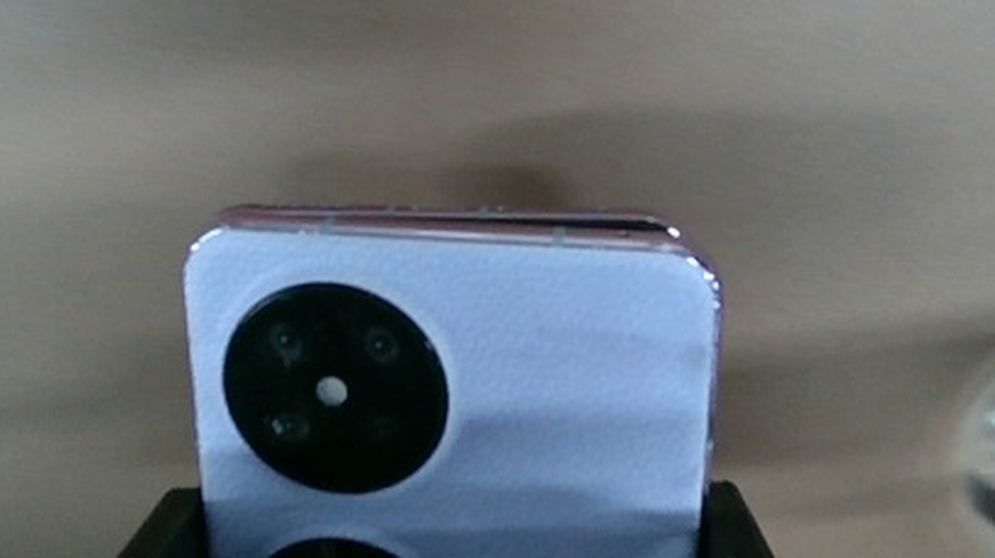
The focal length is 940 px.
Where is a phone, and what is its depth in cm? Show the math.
Position in the image: (457, 403)
Edge pixels: (202, 476), (707, 481)
Apparent span = √((707 − 202)² + (481 − 476)²) = 505 px
True span ≈ 7.4 cm
Depth = focal length × true span ÷ apparent span = 940 × 7.4 ÷ 505 = 13.8 cm
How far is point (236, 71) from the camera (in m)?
0.184
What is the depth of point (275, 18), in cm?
18.1
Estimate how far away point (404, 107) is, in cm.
18.5
